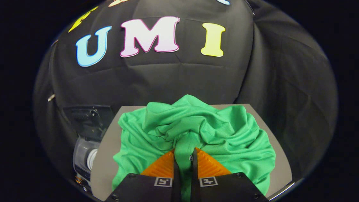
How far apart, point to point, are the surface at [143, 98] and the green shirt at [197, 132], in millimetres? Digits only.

615

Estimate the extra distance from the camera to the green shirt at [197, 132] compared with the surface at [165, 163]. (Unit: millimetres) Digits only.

56

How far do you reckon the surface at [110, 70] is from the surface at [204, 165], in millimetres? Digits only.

732

